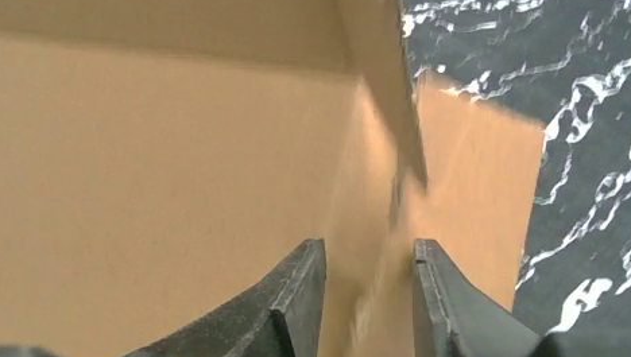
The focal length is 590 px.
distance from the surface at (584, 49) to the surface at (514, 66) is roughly 0.065 m
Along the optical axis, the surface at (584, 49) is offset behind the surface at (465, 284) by 0.334 m.
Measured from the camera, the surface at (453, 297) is 0.098 m away.
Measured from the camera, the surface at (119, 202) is 0.208 m away.
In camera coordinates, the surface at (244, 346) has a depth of 0.080 m.
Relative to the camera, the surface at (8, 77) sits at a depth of 0.238 m.
